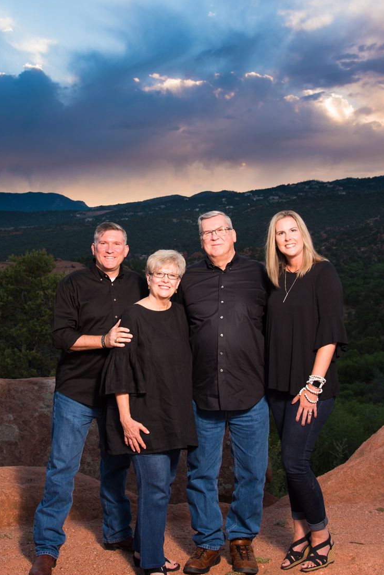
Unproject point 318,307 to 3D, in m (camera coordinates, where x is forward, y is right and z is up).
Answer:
(4.10, 0.87, -0.13)

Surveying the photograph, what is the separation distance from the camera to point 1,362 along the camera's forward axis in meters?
24.1

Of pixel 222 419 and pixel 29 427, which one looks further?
pixel 29 427

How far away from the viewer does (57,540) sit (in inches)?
180

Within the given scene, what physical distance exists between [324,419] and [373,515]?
10.2 ft

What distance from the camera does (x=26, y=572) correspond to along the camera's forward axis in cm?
455

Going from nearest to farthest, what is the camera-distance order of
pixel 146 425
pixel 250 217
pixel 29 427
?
pixel 146 425 < pixel 29 427 < pixel 250 217

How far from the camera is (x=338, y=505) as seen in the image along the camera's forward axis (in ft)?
23.0

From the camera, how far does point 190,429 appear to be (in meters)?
4.19

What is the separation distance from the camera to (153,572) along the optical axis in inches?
169

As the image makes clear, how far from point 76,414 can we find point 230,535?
1.47 metres

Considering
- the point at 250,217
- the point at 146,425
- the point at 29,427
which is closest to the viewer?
the point at 146,425

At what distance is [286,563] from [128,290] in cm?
229

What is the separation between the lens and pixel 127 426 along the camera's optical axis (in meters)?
4.01

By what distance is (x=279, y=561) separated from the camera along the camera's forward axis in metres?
4.65

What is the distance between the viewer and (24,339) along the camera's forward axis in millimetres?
24842

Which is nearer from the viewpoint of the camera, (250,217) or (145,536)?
(145,536)

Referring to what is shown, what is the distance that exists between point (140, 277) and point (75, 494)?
2.85 metres

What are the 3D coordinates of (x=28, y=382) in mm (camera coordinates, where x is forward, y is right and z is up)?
(9452, -2612, -1514)

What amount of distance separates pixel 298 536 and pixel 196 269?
6.89 feet

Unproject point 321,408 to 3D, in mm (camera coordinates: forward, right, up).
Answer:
(4104, 882, -821)

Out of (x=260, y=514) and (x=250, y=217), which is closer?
(x=260, y=514)

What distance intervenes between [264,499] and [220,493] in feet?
2.19
